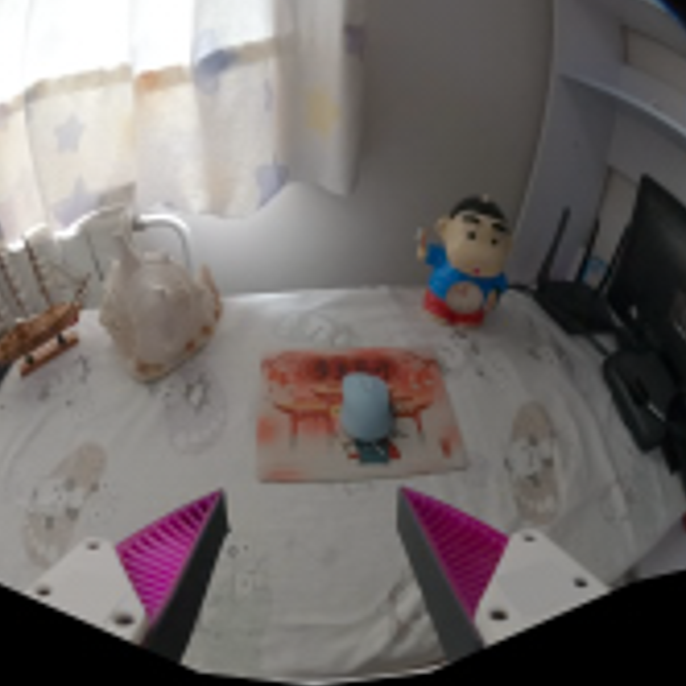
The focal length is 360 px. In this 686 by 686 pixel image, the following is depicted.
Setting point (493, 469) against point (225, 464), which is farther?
point (493, 469)

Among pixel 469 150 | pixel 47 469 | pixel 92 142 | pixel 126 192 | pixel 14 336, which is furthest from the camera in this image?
pixel 469 150

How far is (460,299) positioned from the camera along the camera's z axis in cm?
57.2

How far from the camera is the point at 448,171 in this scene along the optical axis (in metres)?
0.742

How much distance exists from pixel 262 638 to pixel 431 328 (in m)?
0.514

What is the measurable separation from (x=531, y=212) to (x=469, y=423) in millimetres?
633

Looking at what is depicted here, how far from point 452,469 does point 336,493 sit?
14.9 centimetres

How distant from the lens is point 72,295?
1.495 feet

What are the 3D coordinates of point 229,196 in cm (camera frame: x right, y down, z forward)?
(-19.3, -25.8, 57.1)

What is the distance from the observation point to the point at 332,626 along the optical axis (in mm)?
275

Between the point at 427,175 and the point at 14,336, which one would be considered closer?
the point at 14,336

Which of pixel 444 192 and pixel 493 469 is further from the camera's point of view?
pixel 444 192

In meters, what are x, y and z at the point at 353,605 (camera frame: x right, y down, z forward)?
(0.016, 0.263, 0.293)

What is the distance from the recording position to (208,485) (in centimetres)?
36.8

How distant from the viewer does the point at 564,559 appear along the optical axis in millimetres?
77

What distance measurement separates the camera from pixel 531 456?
439 millimetres

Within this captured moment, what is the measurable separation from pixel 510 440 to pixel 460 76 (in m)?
0.714

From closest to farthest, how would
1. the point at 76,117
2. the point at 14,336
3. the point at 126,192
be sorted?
the point at 14,336, the point at 76,117, the point at 126,192

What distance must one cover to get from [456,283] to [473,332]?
0.336 ft

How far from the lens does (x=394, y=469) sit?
413mm

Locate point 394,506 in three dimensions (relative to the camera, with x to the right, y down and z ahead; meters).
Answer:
(0.062, 0.184, 0.380)

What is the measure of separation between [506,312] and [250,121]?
0.578 m

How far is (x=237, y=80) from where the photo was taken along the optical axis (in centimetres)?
43.2
